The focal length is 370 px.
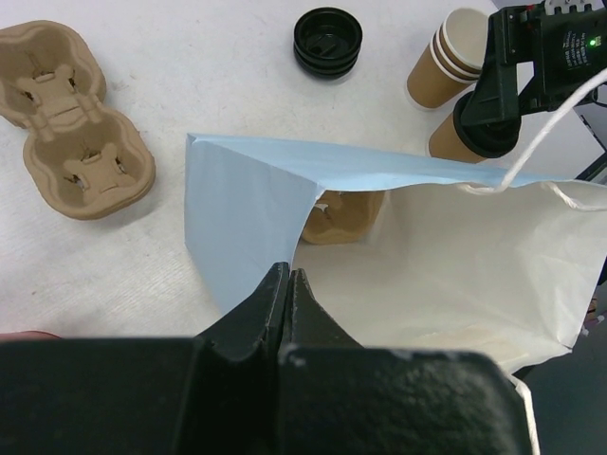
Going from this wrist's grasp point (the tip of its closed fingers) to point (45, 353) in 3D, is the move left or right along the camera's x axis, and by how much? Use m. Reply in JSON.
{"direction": "left", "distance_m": 0.018}

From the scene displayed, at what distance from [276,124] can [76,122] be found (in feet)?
0.745

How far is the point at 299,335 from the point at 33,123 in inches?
15.86

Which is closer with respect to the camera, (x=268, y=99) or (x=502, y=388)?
(x=502, y=388)

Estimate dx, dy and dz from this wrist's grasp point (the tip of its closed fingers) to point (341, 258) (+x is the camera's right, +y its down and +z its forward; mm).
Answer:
(50, 12, 265)

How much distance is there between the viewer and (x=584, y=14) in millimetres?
314

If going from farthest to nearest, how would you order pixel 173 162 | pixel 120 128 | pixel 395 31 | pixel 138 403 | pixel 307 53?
pixel 395 31
pixel 307 53
pixel 173 162
pixel 120 128
pixel 138 403

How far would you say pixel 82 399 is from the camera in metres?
0.030

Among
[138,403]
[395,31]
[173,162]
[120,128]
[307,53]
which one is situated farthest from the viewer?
[395,31]

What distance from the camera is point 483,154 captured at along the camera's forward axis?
0.445 m

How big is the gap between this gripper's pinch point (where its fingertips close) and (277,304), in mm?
49

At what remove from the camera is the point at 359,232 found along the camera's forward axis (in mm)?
417

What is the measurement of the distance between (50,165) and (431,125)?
1.582 feet

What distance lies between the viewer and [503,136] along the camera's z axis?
439mm

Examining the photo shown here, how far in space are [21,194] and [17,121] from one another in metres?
0.078

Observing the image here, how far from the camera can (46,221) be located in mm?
391

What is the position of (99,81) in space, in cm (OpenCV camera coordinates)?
(-20.9, -15.4, 38.0)

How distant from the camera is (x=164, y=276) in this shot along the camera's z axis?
40.8cm

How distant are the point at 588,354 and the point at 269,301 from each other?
2.006 ft

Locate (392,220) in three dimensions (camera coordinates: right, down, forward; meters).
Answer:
(0.099, -0.012, 0.406)

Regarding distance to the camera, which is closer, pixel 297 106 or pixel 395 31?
pixel 297 106

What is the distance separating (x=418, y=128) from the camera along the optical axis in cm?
54.0

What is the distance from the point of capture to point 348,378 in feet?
0.103

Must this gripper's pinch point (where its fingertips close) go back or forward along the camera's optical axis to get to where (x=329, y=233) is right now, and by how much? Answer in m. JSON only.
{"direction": "forward", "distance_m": 0.258}

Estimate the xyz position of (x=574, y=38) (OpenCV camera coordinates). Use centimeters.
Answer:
(23.2, -16.4, 31.4)

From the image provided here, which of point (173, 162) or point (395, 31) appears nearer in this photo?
point (173, 162)

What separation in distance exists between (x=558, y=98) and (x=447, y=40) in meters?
0.148
